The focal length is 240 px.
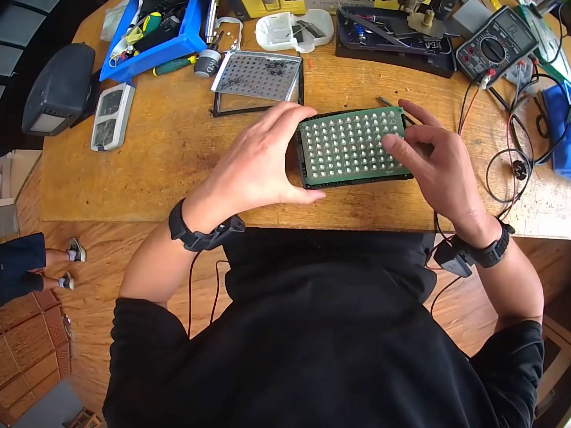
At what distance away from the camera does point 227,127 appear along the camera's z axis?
35.0 cm

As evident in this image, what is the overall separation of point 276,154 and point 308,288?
20.7cm

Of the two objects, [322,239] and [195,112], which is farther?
[322,239]

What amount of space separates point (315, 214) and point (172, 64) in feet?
1.225

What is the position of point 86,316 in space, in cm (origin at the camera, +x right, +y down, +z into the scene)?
(-243.9, 114.8, 192.5)

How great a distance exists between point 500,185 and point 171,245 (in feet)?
1.676

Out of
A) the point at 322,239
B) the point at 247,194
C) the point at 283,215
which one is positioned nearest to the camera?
the point at 247,194

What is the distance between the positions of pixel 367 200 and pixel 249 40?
33.9 centimetres

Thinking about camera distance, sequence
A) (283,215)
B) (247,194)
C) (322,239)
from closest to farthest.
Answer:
(247,194) → (283,215) → (322,239)

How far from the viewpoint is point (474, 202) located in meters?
0.186

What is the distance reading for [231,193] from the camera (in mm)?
251

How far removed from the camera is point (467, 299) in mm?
1083

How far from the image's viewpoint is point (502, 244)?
0.182 metres

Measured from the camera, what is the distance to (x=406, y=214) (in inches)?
12.46

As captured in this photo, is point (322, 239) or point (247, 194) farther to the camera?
point (322, 239)

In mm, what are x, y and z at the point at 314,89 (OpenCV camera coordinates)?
(41, -188, 321)

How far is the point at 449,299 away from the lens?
1.035 meters

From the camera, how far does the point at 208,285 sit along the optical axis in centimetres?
129.2

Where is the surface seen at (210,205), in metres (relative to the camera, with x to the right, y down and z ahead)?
(-0.082, -0.010, 0.255)

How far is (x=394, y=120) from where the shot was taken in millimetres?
240

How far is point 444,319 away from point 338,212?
1.240 m

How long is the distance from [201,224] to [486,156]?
17.20 inches
